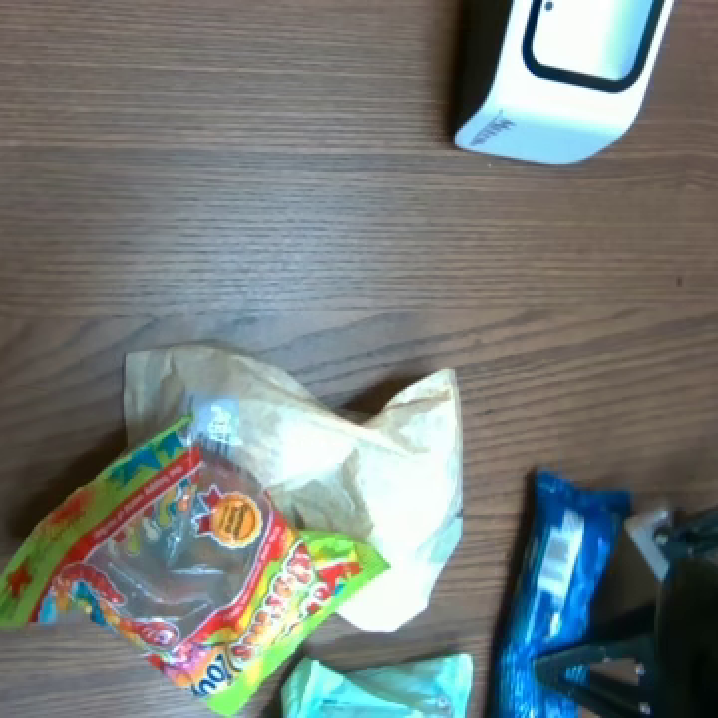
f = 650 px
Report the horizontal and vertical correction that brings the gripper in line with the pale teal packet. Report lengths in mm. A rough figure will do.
66 mm right, 267 mm down
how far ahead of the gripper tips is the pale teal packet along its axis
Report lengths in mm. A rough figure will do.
184 mm
